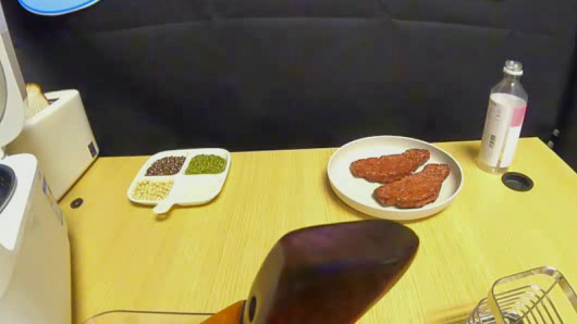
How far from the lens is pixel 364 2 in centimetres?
57.8

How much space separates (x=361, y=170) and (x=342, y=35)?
0.297 m

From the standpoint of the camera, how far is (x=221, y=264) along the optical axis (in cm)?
38.5

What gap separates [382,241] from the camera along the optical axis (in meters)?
0.068

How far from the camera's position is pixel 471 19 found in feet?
1.953

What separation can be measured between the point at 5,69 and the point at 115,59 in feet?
1.113

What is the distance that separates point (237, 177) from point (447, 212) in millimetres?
322

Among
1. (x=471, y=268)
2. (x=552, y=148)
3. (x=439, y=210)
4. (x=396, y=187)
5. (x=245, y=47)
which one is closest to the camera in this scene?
(x=471, y=268)

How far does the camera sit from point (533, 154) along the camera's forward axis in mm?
532

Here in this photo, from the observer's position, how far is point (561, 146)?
756 millimetres

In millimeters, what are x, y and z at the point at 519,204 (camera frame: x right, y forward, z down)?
(334, 421, 73)

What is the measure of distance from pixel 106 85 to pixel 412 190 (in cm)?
61.7

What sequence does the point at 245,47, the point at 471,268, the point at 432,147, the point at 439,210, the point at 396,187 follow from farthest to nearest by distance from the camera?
the point at 245,47 → the point at 432,147 → the point at 396,187 → the point at 439,210 → the point at 471,268

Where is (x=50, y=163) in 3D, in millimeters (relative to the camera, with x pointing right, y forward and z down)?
(-398, 488, 7)

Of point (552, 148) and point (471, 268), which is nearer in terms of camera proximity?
point (471, 268)

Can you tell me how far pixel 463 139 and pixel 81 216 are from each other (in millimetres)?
806

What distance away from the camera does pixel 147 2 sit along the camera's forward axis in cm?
55.1

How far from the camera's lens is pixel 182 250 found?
40.8cm

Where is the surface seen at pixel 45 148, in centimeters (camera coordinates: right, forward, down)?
(-39.8, 47.2, -2.2)

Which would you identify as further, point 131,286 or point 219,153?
point 219,153

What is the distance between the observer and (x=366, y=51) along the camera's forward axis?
2.074 feet

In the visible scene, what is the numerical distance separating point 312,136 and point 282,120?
7.6cm

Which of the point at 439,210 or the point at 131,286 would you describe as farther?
the point at 439,210
